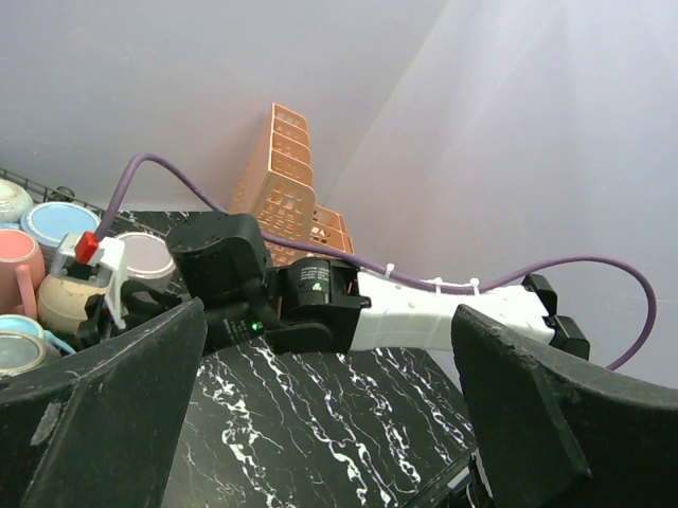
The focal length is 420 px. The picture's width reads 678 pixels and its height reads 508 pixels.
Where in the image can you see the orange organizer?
(281, 169)

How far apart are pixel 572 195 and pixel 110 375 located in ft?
2.760

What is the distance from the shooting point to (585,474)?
0.070 m

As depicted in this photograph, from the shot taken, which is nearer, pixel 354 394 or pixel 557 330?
pixel 557 330

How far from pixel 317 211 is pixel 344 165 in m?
0.192

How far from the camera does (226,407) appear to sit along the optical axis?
0.603 metres

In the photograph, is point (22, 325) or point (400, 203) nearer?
point (22, 325)

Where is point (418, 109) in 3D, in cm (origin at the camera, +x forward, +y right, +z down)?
(99.1, 21.0, -35.3)

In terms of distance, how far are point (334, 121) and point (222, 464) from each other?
0.790m

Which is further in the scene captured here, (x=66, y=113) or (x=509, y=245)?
(x=509, y=245)

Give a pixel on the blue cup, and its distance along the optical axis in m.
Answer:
(58,222), 0.581 m

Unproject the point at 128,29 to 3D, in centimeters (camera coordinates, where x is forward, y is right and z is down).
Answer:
(63.7, -31.5, -35.4)

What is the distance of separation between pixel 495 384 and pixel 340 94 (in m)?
0.964

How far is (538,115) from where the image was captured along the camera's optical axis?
794 mm

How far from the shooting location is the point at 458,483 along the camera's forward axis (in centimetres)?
71.0

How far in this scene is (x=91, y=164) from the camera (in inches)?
29.11

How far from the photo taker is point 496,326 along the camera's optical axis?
115 millimetres

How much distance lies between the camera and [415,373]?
2.888ft

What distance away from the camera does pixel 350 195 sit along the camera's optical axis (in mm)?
1163
